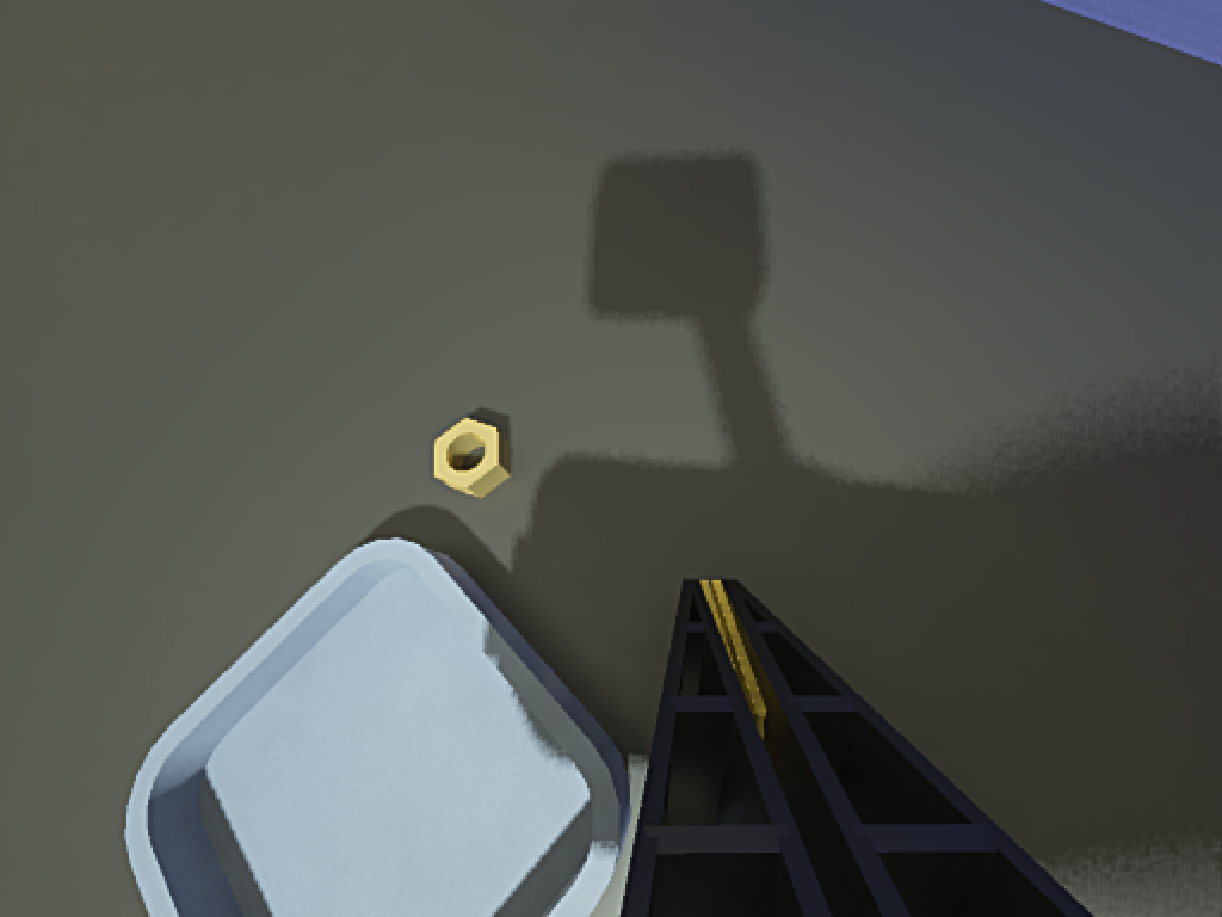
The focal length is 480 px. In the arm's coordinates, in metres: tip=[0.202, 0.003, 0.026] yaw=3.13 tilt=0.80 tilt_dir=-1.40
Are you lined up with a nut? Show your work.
Nut: at (461, 447)
Where the gripper would land if lowered straight down: (706, 609)
Error right in the picture: about -0.070 m
Error up in the picture: about 0.047 m
Picture right, in the arm's axes = (cos(yaw), sin(yaw)) = (cos(3.13), sin(3.13)) = (-1.000, 0.012)
Picture up, in the arm's axes = (-sin(yaw), cos(yaw)) = (-0.012, -1.000)
Move = error right * picture right + error up * picture up = -0.070 * (-1.000, 0.012) + 0.047 * (-0.012, -1.000) = (0.069, -0.048) m
Target = tip + move = (0.202, 0.003) + (0.069, -0.048) = (0.271, -0.045) m
Distance to move = sqrt(0.069^2 + (-0.048)^2) = 0.084 m
Lined up (within 0.02 m)? 0.084 >= 0.02, so no
